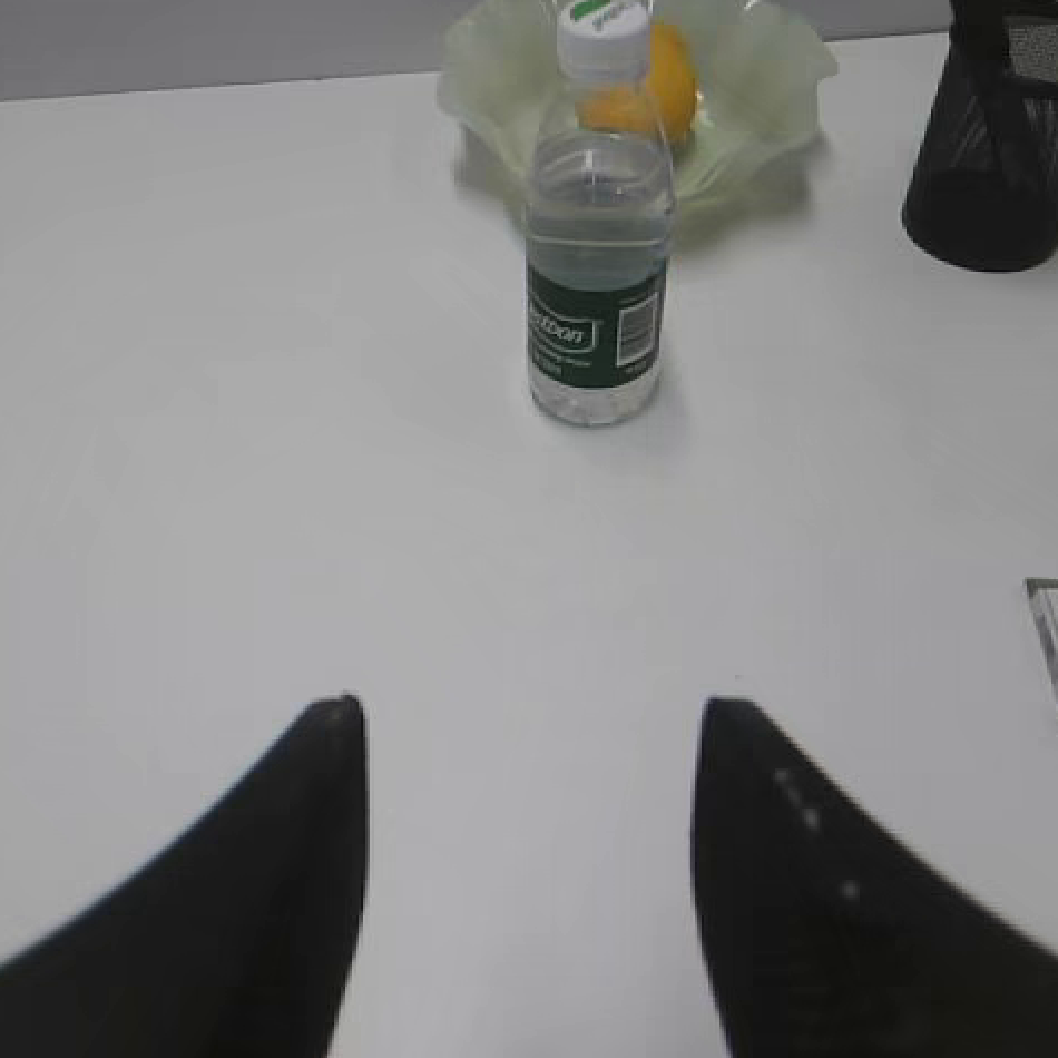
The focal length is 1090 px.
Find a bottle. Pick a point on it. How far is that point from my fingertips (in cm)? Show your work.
Where the fingertips would meet: pixel (528, 809), depth: about 12.0 cm
Bottle: pixel (600, 206), depth: about 40.3 cm
Forward = object depth - fingertip depth = 40.3 - 12.0 = 28.3 cm
Right of the fingertips: about 3.3 cm
Down from the fingertips: about -13.8 cm
Total distance = sqrt(forward^2 + right^2 + down^2) = sqrt(28.3^2 + 3.3^2 + (-13.8)^2) = 31.7 cm
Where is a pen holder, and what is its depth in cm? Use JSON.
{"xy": [1016, 132], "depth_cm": 49.3}
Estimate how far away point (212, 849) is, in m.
0.086
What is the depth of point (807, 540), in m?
0.438
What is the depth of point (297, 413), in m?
0.492
